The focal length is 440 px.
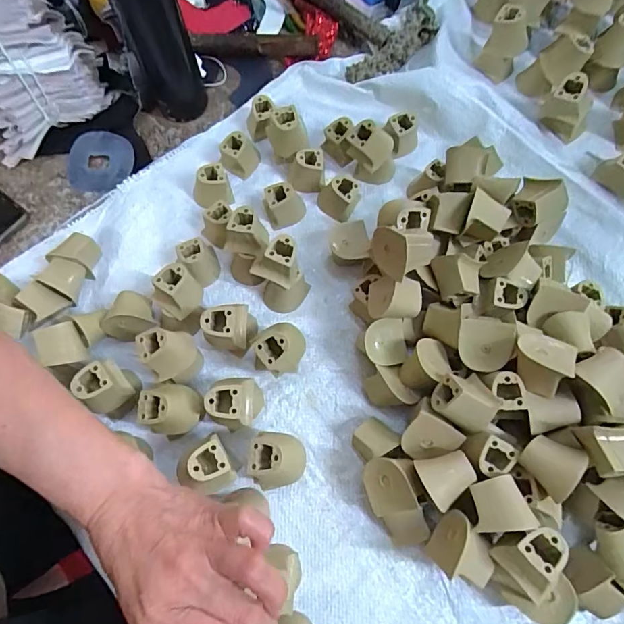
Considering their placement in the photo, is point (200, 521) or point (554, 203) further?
point (554, 203)

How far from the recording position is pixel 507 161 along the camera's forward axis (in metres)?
0.529

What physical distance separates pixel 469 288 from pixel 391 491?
19.1 cm

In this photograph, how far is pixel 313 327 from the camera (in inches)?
18.48

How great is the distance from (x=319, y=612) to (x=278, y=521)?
3.13 inches

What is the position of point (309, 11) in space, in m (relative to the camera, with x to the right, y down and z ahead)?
(-0.003, -0.409, 0.597)

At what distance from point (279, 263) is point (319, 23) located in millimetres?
391

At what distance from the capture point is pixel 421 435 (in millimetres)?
384

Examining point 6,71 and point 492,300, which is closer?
point 492,300

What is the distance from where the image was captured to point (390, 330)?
1.378 feet

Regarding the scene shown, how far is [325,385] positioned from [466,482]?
0.156 meters

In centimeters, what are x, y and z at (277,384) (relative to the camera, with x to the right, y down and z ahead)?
(-3.5, 7.3, 44.8)

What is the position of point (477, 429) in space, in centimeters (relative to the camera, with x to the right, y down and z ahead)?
(13.9, 9.8, 37.6)

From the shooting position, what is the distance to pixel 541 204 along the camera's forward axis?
44.5cm

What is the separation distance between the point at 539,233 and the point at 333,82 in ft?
1.018

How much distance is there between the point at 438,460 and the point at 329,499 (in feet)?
0.371

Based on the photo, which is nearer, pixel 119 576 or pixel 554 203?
pixel 119 576

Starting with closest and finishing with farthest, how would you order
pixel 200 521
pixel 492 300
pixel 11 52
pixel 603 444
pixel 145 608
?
pixel 145 608 → pixel 200 521 → pixel 603 444 → pixel 492 300 → pixel 11 52

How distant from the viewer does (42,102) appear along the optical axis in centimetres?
50.7

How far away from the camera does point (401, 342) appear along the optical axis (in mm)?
429

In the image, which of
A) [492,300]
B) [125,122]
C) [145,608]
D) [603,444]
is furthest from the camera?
[125,122]

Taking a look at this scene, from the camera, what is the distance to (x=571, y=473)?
0.332 meters

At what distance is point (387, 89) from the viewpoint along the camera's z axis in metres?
0.545
